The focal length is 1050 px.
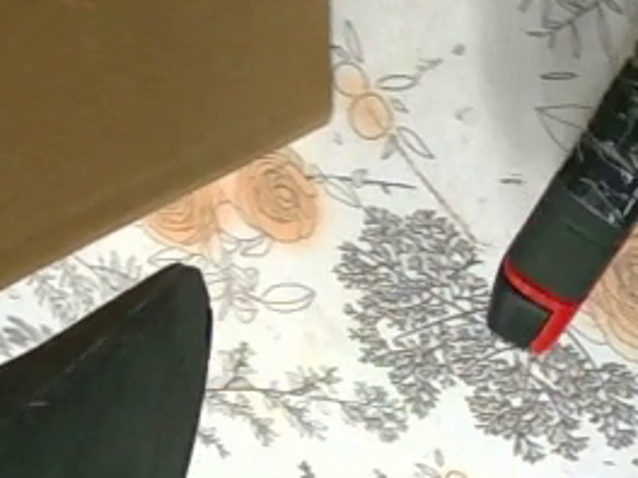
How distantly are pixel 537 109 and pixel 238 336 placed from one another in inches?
5.12

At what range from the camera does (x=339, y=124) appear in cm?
25.8

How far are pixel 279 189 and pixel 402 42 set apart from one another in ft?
0.20

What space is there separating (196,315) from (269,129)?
0.301ft

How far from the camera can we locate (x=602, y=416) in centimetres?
24.2

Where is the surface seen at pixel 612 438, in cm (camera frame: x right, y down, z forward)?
(6.9, 4.7, 24.3)

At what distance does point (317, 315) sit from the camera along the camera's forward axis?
0.29 meters

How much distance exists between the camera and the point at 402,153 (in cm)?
24.9

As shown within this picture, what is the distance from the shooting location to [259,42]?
224mm

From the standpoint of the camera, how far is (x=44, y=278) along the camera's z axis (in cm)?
36.8

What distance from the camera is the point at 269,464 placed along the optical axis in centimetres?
33.1

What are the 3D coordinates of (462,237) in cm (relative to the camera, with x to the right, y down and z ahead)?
(3.5, 0.0, 24.8)

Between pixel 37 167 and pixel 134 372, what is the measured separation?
0.08 metres

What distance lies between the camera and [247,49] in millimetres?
221

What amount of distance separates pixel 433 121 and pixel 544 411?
76 millimetres

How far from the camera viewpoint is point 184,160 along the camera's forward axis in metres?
0.21

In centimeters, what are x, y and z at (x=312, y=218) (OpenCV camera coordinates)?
(-0.1, -0.6, 27.6)

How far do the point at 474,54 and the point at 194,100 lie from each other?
61mm
